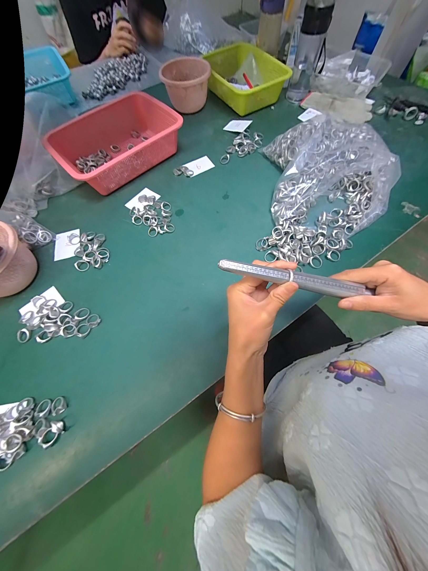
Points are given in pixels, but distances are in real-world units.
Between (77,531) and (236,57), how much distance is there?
1872 millimetres

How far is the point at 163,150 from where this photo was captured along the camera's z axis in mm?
532

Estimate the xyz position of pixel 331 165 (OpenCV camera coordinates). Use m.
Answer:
(0.287, -0.292, 0.479)

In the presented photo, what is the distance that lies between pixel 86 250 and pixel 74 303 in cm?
12.3

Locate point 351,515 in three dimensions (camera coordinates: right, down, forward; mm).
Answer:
(81, 135, 115)

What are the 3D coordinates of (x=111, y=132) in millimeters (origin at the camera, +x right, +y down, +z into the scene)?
(-297, -443, 570)

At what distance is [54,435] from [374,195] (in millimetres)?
737

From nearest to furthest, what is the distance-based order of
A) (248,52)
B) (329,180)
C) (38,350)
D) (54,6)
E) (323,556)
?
1. (323,556)
2. (38,350)
3. (329,180)
4. (248,52)
5. (54,6)

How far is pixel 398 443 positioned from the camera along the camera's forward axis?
13.7cm

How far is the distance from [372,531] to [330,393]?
0.298 ft

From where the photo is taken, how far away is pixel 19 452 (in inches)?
11.31

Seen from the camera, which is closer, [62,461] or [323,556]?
[323,556]

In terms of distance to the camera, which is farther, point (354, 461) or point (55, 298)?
point (55, 298)

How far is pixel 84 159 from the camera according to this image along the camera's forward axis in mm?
543

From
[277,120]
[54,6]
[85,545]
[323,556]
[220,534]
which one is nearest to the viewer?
[323,556]

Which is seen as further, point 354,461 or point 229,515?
point 229,515

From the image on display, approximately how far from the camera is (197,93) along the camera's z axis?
1.920 feet

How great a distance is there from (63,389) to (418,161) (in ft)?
3.010

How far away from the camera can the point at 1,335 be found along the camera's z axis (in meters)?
0.370

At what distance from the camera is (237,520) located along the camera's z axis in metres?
0.193

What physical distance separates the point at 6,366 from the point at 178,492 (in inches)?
32.81

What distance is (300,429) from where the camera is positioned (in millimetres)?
188

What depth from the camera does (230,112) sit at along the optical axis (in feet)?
2.062
